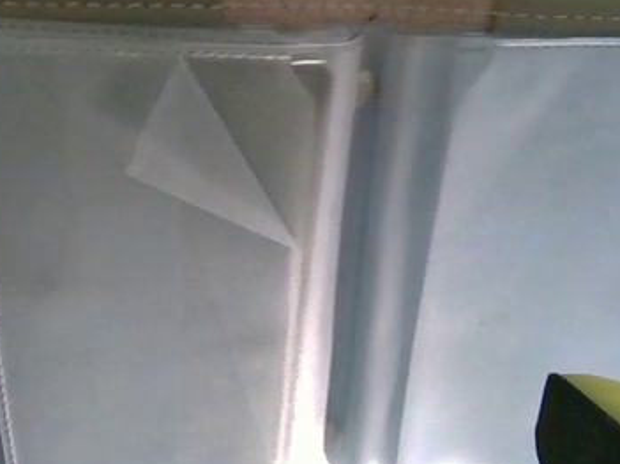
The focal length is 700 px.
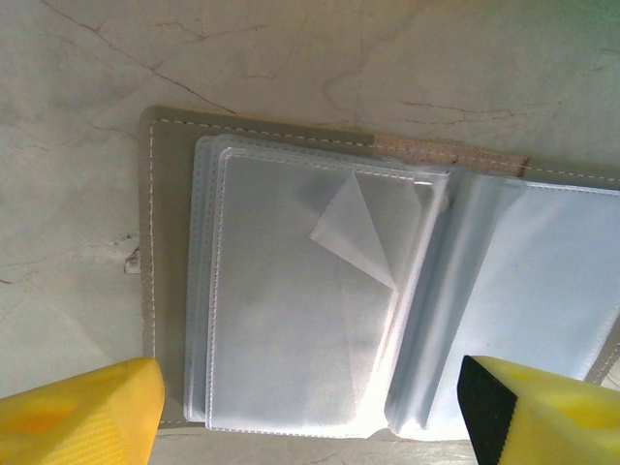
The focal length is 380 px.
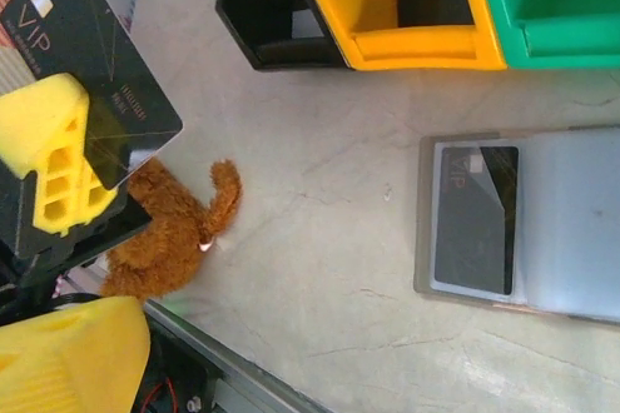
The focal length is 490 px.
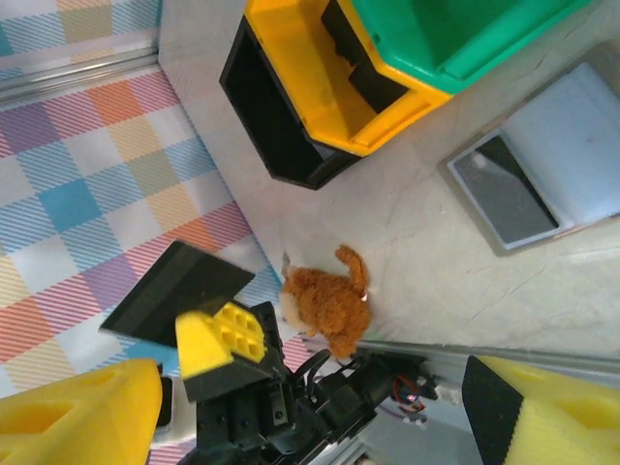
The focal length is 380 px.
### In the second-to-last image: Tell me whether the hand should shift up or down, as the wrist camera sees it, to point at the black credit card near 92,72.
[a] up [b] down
a

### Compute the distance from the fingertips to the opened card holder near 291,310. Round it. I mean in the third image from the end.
2 cm

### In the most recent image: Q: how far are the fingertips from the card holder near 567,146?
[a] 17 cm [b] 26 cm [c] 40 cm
b

